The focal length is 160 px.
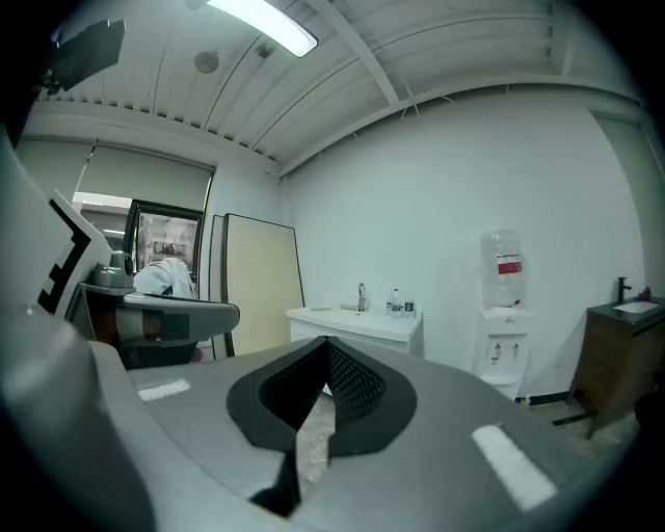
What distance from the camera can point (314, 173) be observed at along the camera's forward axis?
1.948m

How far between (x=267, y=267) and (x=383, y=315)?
129.2cm

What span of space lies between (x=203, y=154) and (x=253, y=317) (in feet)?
7.005

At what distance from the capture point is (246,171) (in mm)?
1897

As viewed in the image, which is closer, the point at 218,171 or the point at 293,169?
the point at 218,171

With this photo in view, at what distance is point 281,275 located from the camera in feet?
5.850

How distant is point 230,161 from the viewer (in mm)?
1708

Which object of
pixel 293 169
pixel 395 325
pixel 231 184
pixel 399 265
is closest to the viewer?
pixel 395 325

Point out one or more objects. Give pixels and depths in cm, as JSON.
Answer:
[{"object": "cabinet", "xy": [358, 324], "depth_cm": 93.3}]

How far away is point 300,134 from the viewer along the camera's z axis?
1665mm

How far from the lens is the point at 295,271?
1957 millimetres

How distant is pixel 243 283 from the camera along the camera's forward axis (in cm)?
142.8

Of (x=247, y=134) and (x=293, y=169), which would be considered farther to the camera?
(x=293, y=169)

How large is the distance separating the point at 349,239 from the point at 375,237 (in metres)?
0.280

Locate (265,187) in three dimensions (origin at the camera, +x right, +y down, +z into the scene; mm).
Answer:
(-1009, -1138, 2107)

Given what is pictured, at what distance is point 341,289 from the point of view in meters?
1.594

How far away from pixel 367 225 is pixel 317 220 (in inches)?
26.61

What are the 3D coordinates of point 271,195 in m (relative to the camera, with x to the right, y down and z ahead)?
(-0.926, -1.025, 2.177)
